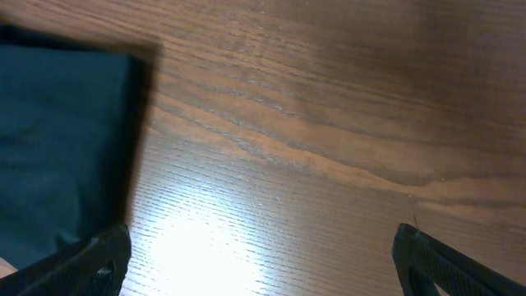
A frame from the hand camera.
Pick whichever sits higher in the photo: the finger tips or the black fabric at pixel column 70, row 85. the black fabric at pixel column 70, row 85
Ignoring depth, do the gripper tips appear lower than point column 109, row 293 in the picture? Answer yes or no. no
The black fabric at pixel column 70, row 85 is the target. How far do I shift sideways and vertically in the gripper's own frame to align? left by 17.5 cm, up by 2.2 cm
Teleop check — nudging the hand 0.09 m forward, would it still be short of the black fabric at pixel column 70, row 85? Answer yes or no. yes
